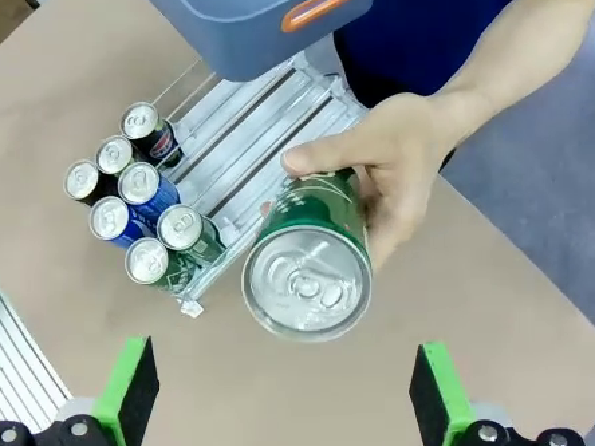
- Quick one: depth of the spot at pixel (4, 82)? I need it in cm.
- Approx. 78 cm.
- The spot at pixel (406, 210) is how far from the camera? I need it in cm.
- Approx. 32 cm.
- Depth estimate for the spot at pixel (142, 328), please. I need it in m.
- Approx. 0.64 m.
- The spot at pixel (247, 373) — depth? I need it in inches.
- Approx. 24 in.
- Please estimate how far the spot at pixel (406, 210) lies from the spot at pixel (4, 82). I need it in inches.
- Approx. 32 in.
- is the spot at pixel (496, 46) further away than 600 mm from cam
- No.
